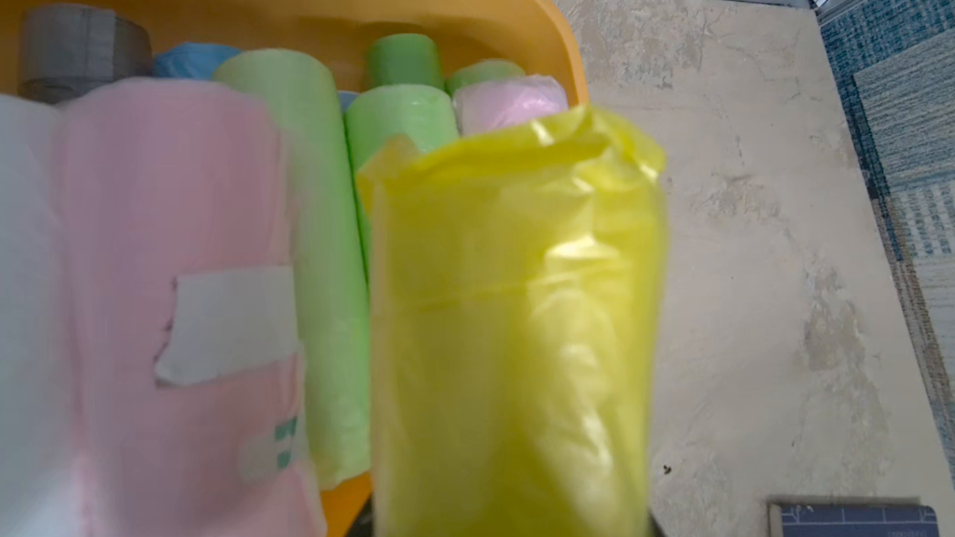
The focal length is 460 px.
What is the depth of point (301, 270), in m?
0.146
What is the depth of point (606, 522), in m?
0.055
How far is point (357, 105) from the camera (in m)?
0.185
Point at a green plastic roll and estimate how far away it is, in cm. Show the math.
Position in the image: (401, 57)
Edges: (367, 60), (439, 60)
Size in the image = 439 - 367 = 72 px
Physical size ≈ 3.8 cm
Depth = focal length · physical size / size in the image = 460 · 3.8 / 72 = 24.3 cm
